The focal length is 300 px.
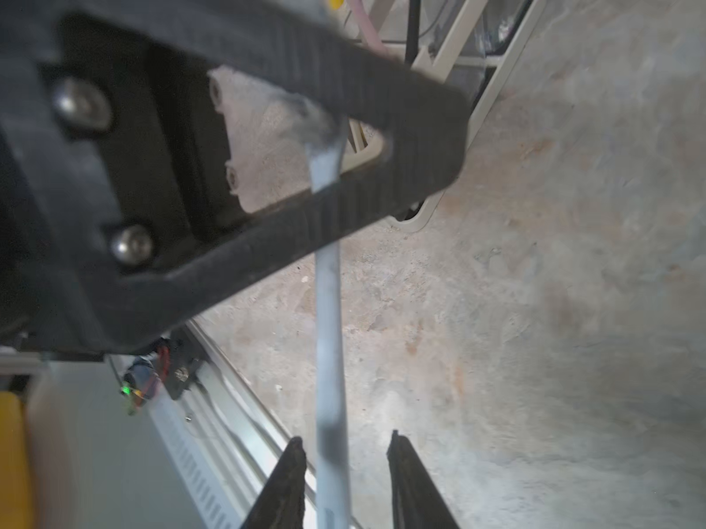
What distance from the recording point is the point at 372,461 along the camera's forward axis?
0.245 meters

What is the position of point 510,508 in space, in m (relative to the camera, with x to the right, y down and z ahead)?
(0.106, 0.153, 0.194)

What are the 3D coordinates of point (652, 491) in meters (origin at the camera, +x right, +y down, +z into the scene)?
(0.171, 0.121, 0.166)

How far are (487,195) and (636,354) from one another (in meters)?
0.143

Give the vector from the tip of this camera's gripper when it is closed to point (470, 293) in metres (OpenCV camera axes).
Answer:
(0.096, -0.033, 0.150)

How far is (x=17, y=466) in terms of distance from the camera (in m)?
0.520

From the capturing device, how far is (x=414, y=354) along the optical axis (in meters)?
0.251

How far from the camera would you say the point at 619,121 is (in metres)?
0.225

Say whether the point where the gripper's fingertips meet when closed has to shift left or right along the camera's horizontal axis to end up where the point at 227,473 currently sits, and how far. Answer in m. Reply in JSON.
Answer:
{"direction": "left", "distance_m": 0.136}

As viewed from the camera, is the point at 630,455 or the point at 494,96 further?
the point at 494,96

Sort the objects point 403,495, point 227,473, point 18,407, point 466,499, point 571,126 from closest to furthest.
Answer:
point 403,495 → point 466,499 → point 571,126 → point 227,473 → point 18,407

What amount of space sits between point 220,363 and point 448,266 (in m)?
0.291

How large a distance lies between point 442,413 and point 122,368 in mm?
495

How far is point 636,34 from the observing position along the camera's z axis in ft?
0.774

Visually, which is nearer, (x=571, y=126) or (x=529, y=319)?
(x=529, y=319)

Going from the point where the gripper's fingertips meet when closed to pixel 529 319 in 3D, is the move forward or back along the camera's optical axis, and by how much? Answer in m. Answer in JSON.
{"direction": "forward", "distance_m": 0.126}

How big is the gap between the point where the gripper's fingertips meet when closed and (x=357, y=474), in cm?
19.3

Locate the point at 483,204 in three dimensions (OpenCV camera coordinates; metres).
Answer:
(0.110, -0.046, 0.257)

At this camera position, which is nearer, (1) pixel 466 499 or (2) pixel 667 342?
(2) pixel 667 342

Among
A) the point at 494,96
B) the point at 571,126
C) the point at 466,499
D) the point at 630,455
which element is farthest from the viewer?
the point at 494,96

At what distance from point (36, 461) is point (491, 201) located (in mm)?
869

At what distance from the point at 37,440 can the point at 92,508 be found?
271 millimetres

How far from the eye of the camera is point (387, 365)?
260 mm

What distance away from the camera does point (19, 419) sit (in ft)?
1.934

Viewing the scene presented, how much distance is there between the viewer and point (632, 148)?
0.217 meters

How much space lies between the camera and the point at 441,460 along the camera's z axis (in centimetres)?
22.1

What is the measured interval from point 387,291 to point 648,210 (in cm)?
19.0
